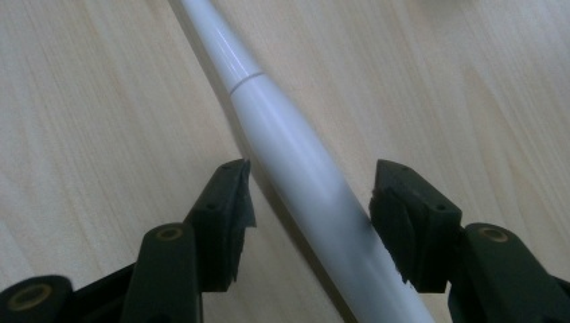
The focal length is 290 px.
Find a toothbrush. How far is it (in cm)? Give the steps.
Location: (307, 179)
Endpoints: (272, 182), (324, 149)
Size in the image = √((324 - 272)² + (182 - 149)²) = 62 px
Physical size ≈ 2.4 cm
Depth = focal length · physical size / size in the image = 290 · 2.4 / 62 = 11.2 cm
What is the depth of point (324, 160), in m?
0.108
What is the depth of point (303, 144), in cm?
11.4
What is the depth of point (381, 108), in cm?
13.8
